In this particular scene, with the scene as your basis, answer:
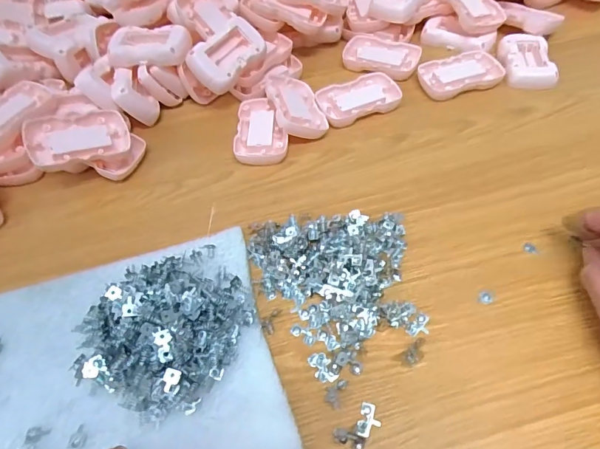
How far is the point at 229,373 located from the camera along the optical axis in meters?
0.296

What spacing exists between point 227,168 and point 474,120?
263 mm

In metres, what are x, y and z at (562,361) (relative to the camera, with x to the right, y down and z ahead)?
(0.183, 0.095, 0.292)

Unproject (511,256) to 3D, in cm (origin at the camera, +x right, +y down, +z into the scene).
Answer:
(17.5, 2.7, 34.6)

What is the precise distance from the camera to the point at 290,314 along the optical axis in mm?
330

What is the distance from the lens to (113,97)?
439mm

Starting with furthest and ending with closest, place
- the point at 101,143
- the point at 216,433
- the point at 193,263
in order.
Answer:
the point at 101,143, the point at 193,263, the point at 216,433

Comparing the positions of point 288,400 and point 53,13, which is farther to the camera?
point 53,13

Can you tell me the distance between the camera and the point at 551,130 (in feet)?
1.387

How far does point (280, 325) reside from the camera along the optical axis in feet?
1.061

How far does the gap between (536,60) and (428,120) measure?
16.1cm

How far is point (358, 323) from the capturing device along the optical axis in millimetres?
314

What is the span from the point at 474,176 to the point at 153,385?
32.7 centimetres

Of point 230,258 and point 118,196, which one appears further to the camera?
point 118,196

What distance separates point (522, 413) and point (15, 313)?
384 millimetres

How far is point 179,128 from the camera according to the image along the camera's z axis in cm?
47.8

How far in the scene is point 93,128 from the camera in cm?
42.1

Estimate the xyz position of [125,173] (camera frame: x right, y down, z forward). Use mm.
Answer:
(-180, -53, 431)

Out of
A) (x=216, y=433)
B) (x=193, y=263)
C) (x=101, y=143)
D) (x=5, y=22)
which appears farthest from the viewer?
(x=5, y=22)

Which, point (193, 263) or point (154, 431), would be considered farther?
point (193, 263)

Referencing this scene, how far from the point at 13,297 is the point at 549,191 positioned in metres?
0.471

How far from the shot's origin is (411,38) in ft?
1.772

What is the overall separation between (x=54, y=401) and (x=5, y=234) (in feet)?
0.650
